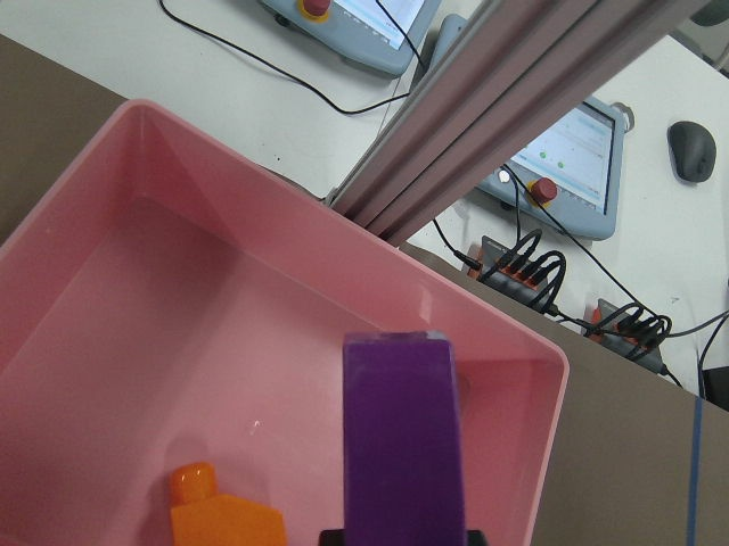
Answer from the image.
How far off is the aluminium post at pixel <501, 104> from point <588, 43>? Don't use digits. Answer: fifty millimetres
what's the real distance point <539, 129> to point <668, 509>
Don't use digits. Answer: four hundred ten millimetres
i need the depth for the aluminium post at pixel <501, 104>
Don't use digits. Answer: two hundred sixty-one millimetres
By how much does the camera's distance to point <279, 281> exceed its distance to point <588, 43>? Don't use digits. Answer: one hundred eighty-one millimetres
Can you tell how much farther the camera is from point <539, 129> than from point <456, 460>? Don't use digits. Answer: one hundred thirty-eight millimetres
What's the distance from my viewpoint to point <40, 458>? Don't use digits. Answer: three hundred eleven millimetres
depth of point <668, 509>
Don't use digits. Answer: four hundred eighty-six millimetres
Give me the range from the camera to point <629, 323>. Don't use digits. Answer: six hundred twenty-two millimetres
